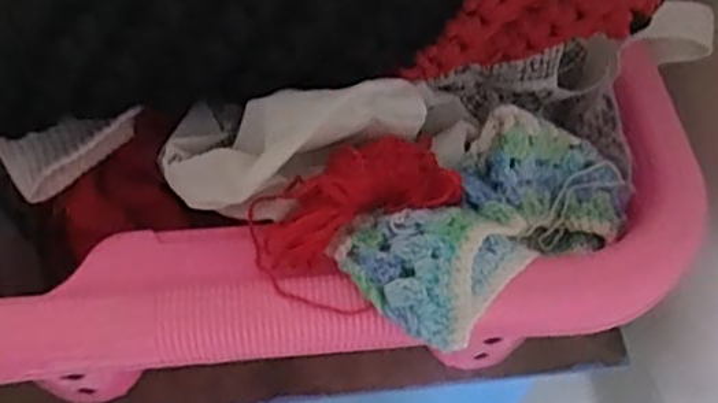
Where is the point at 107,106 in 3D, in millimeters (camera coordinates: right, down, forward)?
(-109, -41, 335)

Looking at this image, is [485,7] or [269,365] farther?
[269,365]

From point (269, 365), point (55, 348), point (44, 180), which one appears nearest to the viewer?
point (55, 348)

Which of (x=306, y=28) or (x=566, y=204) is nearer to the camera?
(x=306, y=28)

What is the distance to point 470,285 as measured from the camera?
300mm

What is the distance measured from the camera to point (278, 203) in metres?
0.33

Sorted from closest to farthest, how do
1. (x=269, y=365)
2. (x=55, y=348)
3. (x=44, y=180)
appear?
(x=55, y=348) < (x=44, y=180) < (x=269, y=365)

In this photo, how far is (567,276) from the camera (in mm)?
327

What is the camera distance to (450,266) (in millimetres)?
300

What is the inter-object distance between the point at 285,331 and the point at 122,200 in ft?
0.38

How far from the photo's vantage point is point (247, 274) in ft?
1.06

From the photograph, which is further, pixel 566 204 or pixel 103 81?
pixel 566 204

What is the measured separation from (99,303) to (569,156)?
0.23 metres

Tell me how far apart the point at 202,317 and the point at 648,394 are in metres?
0.40

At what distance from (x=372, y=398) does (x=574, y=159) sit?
413mm

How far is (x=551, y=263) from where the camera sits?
1.075ft

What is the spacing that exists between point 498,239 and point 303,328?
0.291 feet

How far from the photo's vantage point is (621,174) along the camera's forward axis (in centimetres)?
37.8

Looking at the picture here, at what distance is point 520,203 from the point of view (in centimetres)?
34.8

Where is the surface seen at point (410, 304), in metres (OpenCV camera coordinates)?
(0.020, 0.040, 0.300)

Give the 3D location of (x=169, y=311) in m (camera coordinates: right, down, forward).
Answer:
(-0.077, 0.044, 0.311)

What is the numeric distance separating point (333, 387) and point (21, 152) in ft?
0.83

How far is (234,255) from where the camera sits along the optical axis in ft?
1.08
